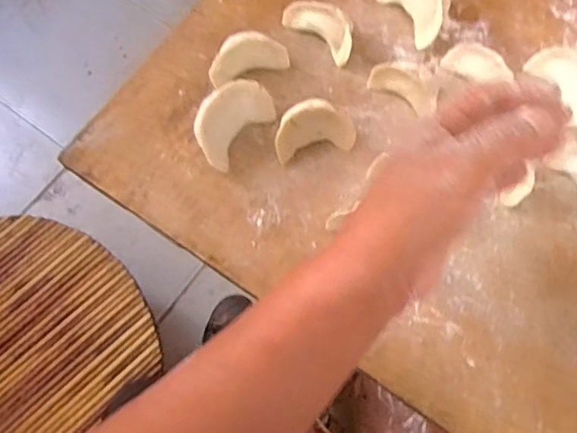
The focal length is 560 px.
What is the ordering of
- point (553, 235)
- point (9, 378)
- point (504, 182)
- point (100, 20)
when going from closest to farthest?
point (504, 182) < point (553, 235) < point (9, 378) < point (100, 20)

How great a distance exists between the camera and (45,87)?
913mm

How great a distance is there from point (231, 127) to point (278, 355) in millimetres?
179

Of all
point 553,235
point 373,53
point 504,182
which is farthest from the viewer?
point 373,53

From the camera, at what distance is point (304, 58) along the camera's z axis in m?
0.430

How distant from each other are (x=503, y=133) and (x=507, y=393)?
17.7 centimetres

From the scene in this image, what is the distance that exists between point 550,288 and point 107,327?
1.716 feet

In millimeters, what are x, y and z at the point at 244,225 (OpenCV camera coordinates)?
(-30, 6, 390)

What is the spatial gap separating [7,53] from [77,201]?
261 mm

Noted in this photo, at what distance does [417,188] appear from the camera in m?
0.263

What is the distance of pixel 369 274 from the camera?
271 millimetres

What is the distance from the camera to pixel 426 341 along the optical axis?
366mm

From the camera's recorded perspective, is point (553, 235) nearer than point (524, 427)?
No

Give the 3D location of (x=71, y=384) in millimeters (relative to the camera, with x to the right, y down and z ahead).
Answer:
(-262, 202, 679)

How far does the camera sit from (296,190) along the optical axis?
0.399m

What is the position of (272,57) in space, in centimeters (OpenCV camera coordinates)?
(-1.2, -11.9, 42.1)

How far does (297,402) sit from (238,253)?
122 mm

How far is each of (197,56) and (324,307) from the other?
0.801ft

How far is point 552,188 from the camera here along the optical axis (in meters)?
0.399

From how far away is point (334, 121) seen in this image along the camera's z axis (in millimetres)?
399

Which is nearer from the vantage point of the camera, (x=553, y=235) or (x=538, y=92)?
(x=538, y=92)

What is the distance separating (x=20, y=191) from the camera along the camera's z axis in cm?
86.9

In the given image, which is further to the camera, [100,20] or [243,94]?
[100,20]
